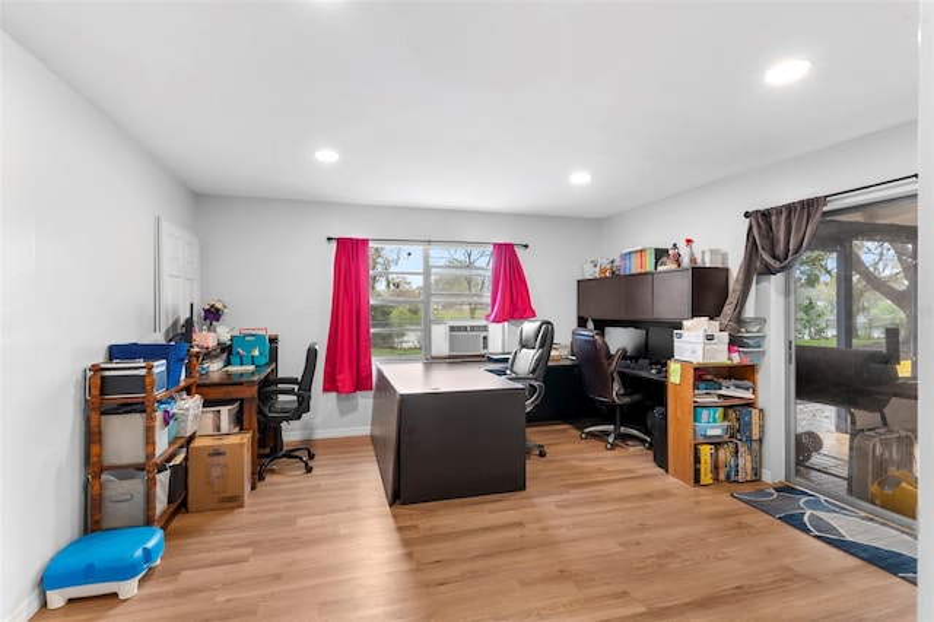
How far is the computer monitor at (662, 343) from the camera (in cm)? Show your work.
Endpoints: (660, 325), (660, 361)
Actual size ≈ 35.1 cm
Apparent size = 361 − 325 = 36 px
Focal length ≈ 450 px
Depth = focal length × actual size ÷ apparent size = 450 × 35.1 ÷ 36 = 438.8 cm
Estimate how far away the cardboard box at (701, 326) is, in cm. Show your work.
Endpoints: (682, 322), (719, 326)
Actual size ≈ 28.9 cm
Apparent size = √((719 − 682)² + (326 − 322)²) = 37 px
Depth = focal length × actual size ÷ apparent size = 450 × 28.9 ÷ 37 = 351.5 cm
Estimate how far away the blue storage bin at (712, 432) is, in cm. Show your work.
Endpoints: (693, 431), (727, 431)
Actual size ≈ 25.6 cm
Apparent size = 727 − 693 = 34 px
Depth = focal length × actual size ÷ apparent size = 450 × 25.6 ÷ 34 = 338.8 cm
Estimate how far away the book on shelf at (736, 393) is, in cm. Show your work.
Endpoints: (719, 390), (754, 395)
Actual size ≈ 28.2 cm
Apparent size = √((754 − 719)² + (395 − 390)²) = 35 px
Depth = focal length × actual size ÷ apparent size = 450 × 28.2 ÷ 35 = 362.6 cm
